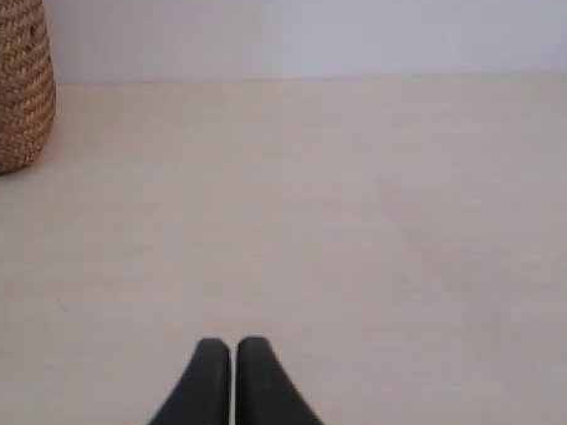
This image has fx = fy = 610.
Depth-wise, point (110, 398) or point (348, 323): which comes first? point (110, 398)
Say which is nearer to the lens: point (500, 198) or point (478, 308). point (478, 308)
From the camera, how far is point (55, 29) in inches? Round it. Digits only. 24
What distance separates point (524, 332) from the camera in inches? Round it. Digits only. 14
